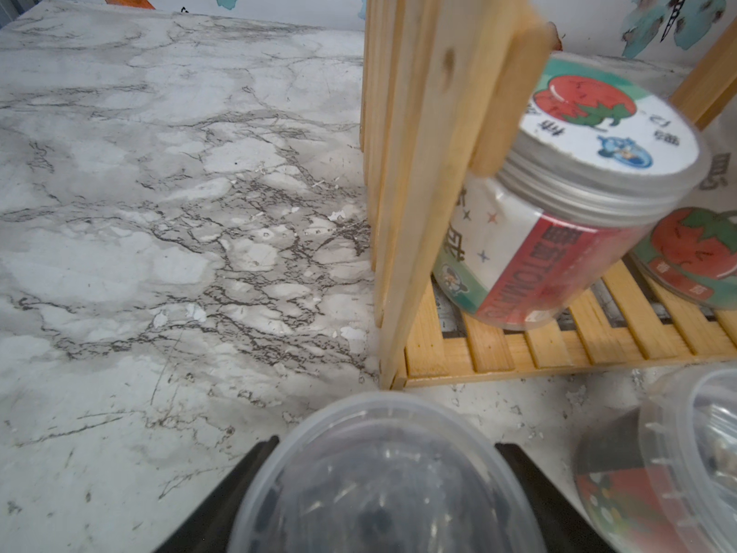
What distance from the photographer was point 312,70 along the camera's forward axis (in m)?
0.331

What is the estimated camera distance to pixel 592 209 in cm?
9.2

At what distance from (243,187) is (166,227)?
55 millimetres

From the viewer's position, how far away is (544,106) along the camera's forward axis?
0.349 ft

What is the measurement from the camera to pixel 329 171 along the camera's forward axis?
0.245m

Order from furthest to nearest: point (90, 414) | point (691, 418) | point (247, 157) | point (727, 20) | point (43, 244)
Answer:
point (727, 20) → point (247, 157) → point (43, 244) → point (90, 414) → point (691, 418)

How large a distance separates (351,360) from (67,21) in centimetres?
46.0

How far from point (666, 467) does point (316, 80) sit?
36.2cm

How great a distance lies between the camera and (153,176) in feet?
0.752

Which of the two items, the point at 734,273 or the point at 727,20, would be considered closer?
the point at 734,273

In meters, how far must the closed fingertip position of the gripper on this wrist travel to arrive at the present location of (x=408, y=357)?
0.057

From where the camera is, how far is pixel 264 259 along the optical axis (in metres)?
0.196

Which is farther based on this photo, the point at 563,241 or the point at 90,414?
the point at 90,414

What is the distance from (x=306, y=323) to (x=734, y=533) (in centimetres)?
17.0

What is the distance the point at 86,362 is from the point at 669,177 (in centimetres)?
24.7

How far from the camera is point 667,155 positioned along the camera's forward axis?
9.6 cm

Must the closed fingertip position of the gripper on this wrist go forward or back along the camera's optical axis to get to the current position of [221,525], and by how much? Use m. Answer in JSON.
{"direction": "back", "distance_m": 0.028}

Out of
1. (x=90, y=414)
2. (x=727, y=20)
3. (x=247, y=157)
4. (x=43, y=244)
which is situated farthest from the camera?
(x=727, y=20)

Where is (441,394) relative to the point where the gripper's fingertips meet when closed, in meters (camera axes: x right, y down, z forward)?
(0.033, 0.005, 0.063)

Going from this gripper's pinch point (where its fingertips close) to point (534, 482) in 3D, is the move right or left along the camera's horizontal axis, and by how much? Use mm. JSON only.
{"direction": "right", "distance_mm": 37}

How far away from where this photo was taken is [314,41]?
1.206 ft

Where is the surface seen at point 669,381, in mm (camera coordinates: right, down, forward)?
(110, 36, 107)

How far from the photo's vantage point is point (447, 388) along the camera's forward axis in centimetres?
15.9

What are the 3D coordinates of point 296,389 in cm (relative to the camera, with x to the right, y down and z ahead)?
(-3.5, 5.3, 15.5)

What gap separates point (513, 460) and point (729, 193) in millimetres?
165

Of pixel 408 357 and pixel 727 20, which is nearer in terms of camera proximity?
pixel 408 357

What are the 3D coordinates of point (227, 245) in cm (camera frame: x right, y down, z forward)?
(-8.8, -1.8, 20.0)
